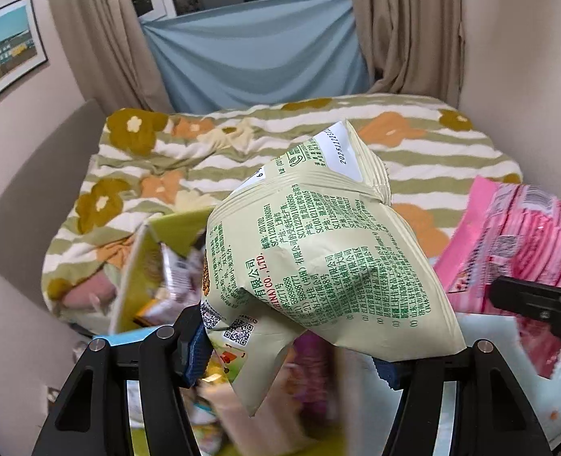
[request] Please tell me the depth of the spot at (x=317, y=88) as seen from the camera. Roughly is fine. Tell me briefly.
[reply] Close to 131 centimetres.
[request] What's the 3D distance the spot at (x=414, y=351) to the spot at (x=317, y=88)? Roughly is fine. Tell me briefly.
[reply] Around 153 centimetres, point to point.
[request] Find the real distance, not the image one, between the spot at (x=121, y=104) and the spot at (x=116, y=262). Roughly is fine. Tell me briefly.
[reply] ~102 centimetres
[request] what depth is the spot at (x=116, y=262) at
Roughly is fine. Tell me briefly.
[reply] 65 centimetres from the camera.
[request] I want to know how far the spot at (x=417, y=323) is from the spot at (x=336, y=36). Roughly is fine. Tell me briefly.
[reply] The distance is about 149 centimetres.
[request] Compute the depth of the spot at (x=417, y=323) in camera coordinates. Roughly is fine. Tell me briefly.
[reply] 6 centimetres or so.
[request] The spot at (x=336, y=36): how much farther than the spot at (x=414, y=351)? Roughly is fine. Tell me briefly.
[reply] Close to 99 centimetres.
